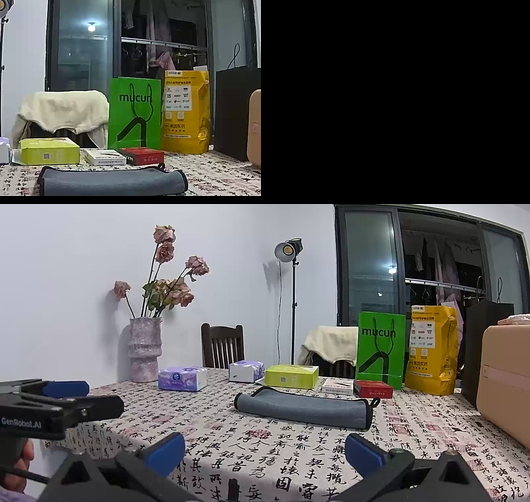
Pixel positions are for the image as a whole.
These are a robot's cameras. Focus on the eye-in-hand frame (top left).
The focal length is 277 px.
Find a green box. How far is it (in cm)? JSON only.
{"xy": [50, 149], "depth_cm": 78.5}
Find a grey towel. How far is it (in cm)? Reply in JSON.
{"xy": [111, 183], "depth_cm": 52.2}
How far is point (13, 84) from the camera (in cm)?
218.7
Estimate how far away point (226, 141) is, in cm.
96.4
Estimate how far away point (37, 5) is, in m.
2.198
